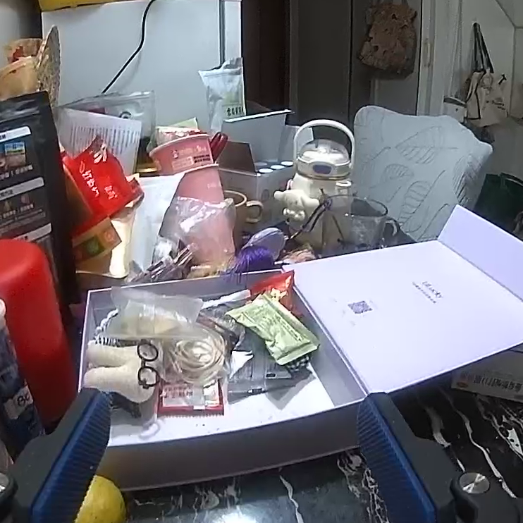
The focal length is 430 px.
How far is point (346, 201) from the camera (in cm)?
62.5
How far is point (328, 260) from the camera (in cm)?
50.2
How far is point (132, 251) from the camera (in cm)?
51.2
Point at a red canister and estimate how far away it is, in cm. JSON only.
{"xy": [17, 273], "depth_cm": 30.4}
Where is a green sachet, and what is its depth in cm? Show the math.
Pixel: (287, 340)
Edge pixels: (248, 303), (302, 356)
Size in the image = √((302 − 248)² + (356 − 303)²) = 76 px
Real size ≈ 7.5 cm
Distance from the camera = focal length × real size / size in the image = 430 × 7.5 / 76 = 42.4 cm
